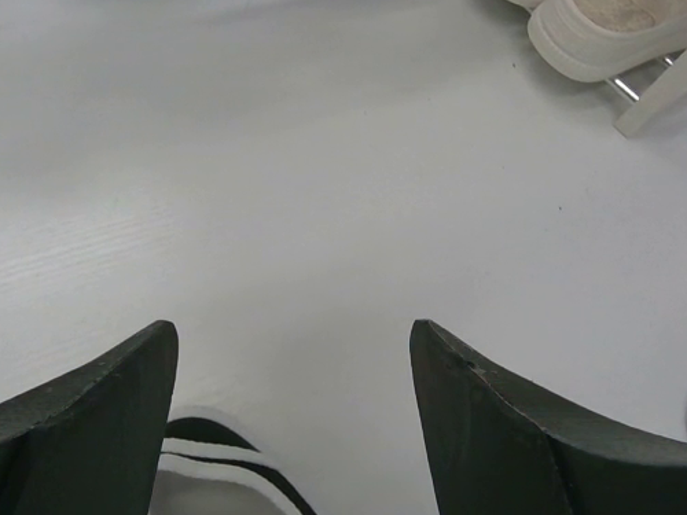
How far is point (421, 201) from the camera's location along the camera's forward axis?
0.395 m

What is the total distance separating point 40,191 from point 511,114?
359 mm

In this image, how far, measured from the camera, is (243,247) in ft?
1.166

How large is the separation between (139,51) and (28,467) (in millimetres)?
408

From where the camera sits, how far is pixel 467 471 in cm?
10.3

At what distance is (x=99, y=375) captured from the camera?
3.94 inches

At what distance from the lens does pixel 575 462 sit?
0.213 feet

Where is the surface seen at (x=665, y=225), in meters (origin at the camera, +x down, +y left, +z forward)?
(-0.024, -0.244, 0.424)

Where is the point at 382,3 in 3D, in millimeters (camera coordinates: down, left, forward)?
(-221, -34, 473)

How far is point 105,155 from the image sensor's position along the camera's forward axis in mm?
366

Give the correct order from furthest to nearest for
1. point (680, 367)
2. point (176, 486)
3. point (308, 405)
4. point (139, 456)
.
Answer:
point (680, 367) > point (308, 405) > point (176, 486) > point (139, 456)

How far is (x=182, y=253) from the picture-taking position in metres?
0.346

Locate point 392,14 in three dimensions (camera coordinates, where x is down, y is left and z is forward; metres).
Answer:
(-0.210, -0.042, 0.469)

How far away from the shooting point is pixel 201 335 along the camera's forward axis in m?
0.326

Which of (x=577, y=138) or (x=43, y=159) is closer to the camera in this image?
(x=43, y=159)

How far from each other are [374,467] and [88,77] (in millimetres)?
340

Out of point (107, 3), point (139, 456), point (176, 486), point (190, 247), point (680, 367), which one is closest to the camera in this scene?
point (139, 456)

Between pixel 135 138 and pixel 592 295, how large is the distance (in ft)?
1.122

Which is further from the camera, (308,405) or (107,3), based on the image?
(107,3)

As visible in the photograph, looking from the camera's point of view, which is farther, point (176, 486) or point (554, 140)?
point (554, 140)

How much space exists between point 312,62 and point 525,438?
40.1 cm

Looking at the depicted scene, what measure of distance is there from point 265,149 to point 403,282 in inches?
5.44

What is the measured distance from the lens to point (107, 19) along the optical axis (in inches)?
16.36
